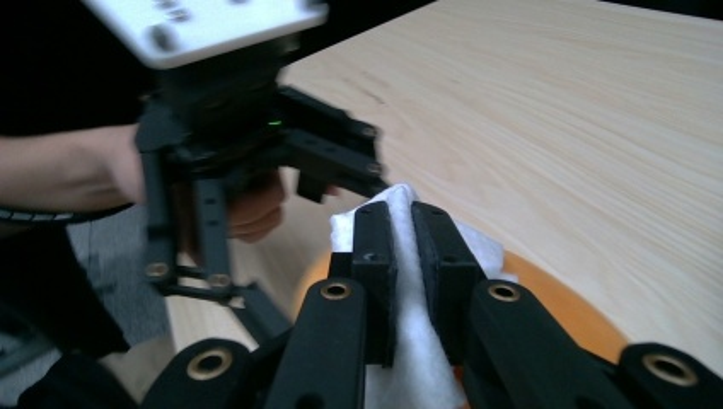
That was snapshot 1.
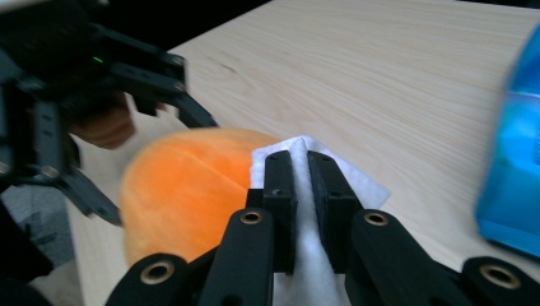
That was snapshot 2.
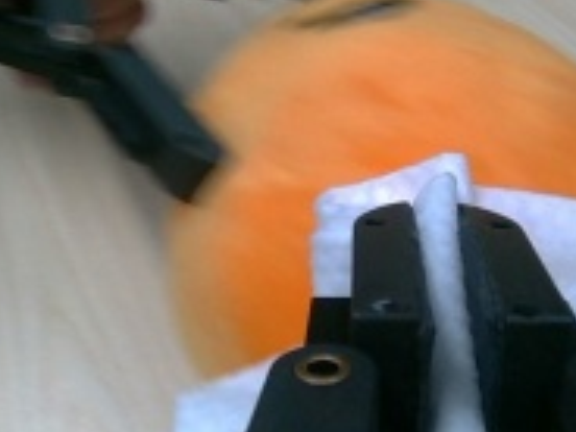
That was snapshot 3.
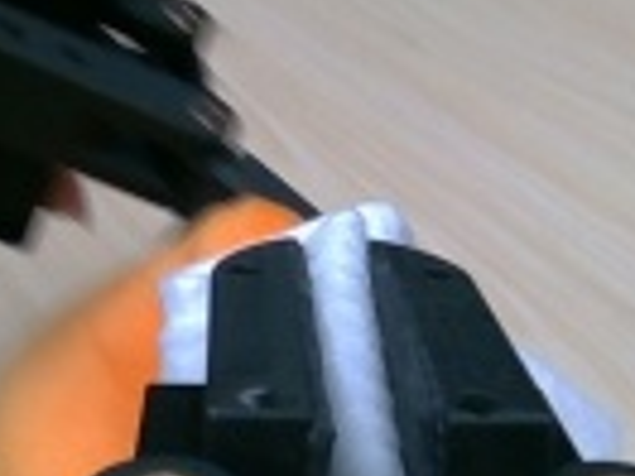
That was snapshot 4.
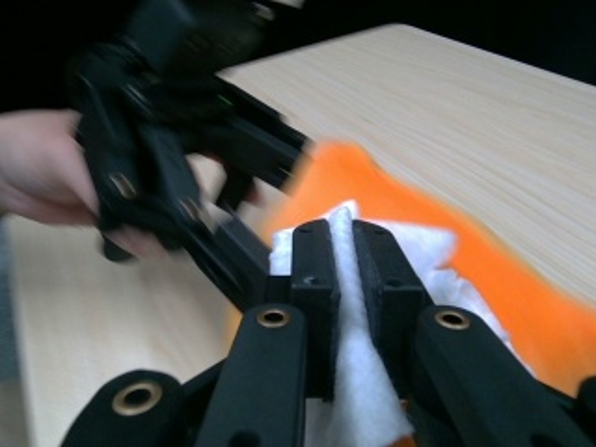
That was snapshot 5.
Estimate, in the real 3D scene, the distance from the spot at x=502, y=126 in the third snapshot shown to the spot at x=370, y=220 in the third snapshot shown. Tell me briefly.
My estimate is 3.9 centimeters.
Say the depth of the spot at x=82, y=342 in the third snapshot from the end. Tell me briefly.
Maybe 21.9 centimeters.
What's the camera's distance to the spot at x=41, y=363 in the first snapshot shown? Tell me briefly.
Roughly 109.0 centimeters.
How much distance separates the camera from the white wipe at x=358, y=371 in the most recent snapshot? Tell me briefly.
It's about 7.6 centimeters away.
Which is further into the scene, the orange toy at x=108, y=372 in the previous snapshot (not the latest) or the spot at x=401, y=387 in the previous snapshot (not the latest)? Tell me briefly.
the orange toy at x=108, y=372 in the previous snapshot (not the latest)
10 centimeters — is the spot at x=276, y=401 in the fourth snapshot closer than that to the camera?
yes
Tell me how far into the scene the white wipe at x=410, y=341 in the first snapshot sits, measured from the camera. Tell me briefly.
That's 7.8 centimeters.
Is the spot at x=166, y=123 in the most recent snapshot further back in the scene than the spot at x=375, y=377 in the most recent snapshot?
yes
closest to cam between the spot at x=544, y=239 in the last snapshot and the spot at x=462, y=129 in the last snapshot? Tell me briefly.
That's the spot at x=544, y=239 in the last snapshot.
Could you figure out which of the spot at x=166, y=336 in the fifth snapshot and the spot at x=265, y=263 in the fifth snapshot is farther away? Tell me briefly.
The spot at x=166, y=336 in the fifth snapshot is further away.
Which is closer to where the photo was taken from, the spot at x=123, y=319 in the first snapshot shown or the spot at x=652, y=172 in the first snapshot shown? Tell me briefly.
The spot at x=652, y=172 in the first snapshot shown, I think.
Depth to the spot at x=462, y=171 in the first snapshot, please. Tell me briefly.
About 30.7 centimeters.
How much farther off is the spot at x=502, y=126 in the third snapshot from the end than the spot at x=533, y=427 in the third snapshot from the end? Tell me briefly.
4.6 centimeters behind.
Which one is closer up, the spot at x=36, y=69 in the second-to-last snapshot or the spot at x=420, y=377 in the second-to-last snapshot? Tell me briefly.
I'd say the spot at x=420, y=377 in the second-to-last snapshot.
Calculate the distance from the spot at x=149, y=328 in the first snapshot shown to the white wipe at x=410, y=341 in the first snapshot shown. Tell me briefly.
It's about 121.9 centimeters.
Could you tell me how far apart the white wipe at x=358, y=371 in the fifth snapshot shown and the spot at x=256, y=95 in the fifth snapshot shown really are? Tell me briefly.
roughly 45.3 centimeters
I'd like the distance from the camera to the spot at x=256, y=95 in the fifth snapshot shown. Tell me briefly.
Estimated at 48.7 centimeters.
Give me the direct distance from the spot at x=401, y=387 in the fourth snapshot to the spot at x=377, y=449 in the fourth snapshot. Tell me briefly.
Looks like 0.6 centimeters.
